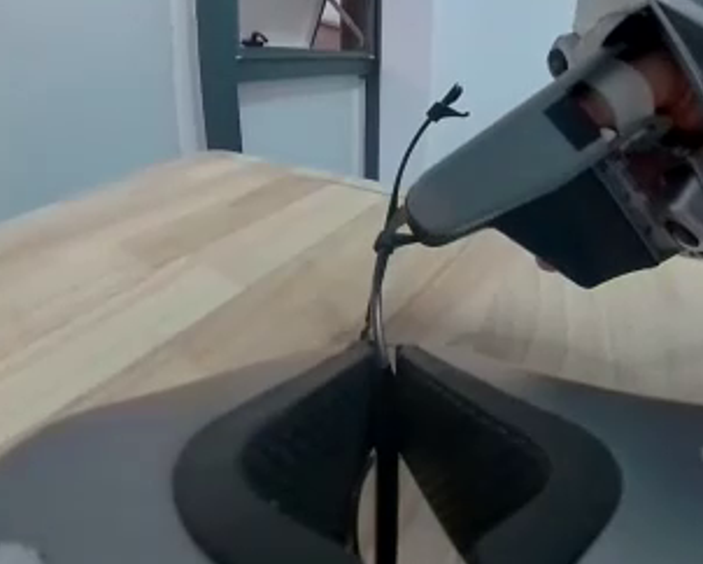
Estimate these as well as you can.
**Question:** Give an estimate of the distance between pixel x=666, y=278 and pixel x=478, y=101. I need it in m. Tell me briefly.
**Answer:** I'd say 2.4 m.

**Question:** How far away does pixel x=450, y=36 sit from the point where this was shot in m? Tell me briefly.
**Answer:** It's roughly 1.4 m from the lens.

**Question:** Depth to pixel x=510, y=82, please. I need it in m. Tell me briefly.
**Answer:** Maybe 2.0 m.

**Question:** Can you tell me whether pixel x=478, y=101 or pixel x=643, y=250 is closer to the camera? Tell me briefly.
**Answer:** Pixel x=643, y=250, by the look of it.

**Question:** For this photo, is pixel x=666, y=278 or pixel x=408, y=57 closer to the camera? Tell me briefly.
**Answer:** pixel x=666, y=278

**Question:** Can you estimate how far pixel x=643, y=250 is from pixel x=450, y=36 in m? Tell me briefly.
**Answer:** Approximately 1.8 m.

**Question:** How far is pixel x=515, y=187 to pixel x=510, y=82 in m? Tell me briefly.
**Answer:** Just about 2.5 m.

